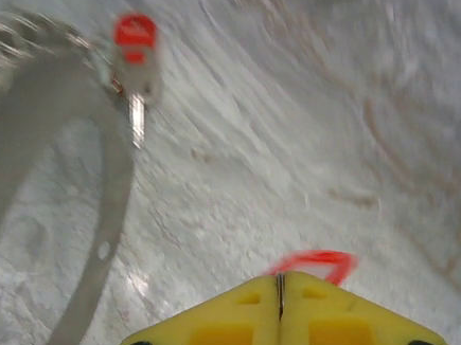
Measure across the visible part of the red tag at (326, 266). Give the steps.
Physical size ≈ 3.4 cm
Edge pixels: (282, 260), (352, 270)
Size in the image = √((352 - 282)² + (270 - 260)²) = 71 px
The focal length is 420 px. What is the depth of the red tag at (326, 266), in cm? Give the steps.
Distance from the camera = focal length · physical size / size in the image = 420 · 3.4 / 71 = 20.1 cm
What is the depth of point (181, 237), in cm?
21.1
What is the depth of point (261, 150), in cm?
21.2
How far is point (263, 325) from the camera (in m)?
0.069
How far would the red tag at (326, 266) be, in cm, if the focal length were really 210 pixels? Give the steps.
Distance from the camera = focal length · physical size / size in the image = 210 · 3.4 / 71 = 10.1 cm
